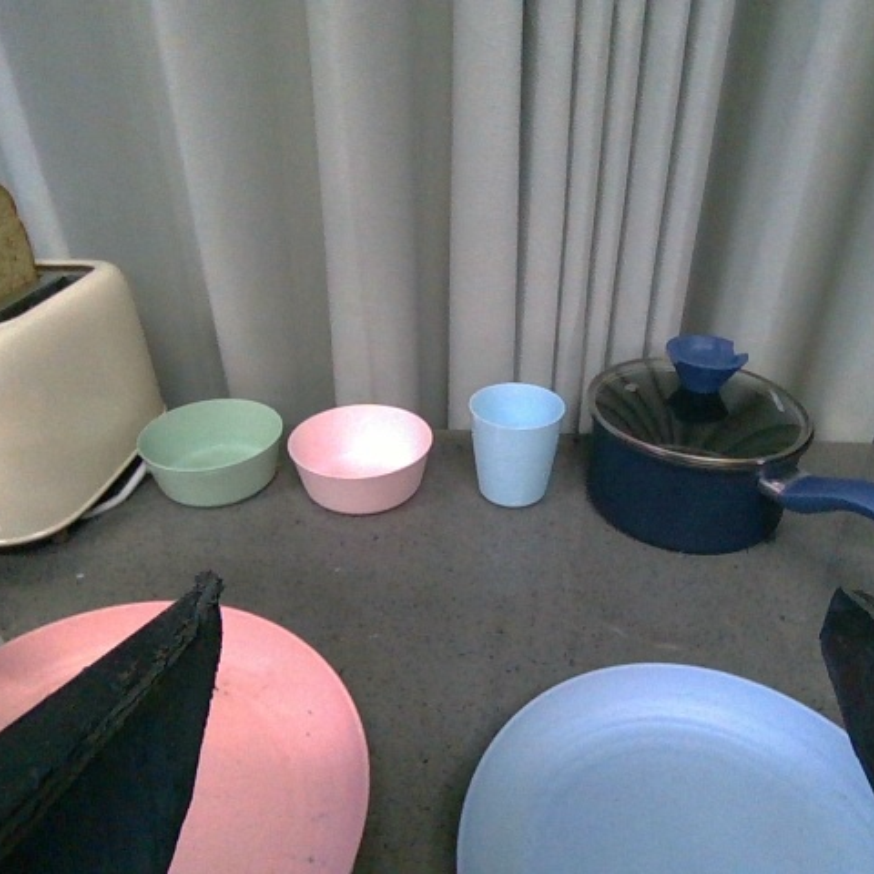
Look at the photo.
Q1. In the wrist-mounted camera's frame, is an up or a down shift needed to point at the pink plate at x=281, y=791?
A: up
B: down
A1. B: down

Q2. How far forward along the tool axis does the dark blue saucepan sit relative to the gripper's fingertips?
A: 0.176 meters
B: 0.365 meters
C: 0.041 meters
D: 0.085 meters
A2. B: 0.365 meters

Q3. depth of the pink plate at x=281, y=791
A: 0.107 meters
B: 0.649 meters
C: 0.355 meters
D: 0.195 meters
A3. C: 0.355 meters

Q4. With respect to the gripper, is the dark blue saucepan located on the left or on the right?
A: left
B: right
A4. B: right

